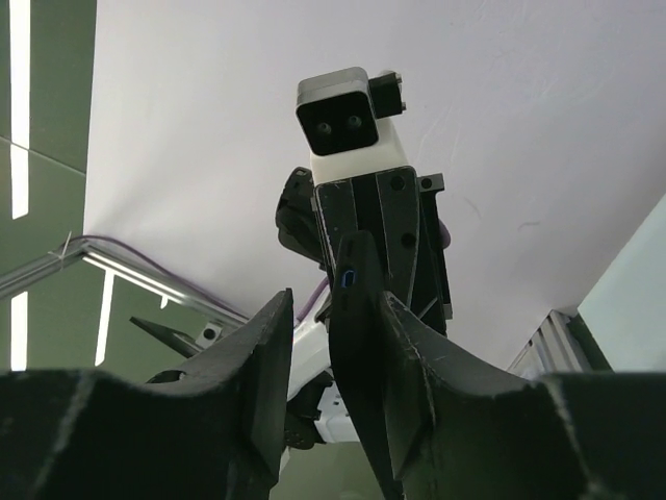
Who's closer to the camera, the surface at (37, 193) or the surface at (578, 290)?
The surface at (578, 290)
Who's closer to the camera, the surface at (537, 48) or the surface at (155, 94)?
The surface at (537, 48)
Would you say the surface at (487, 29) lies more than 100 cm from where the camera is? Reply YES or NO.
NO
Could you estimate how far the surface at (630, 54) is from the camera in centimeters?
54.2 cm
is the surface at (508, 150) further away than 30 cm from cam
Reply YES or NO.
YES
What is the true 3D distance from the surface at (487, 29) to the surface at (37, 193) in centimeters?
116.0 cm
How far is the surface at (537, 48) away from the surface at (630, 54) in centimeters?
11.8 cm
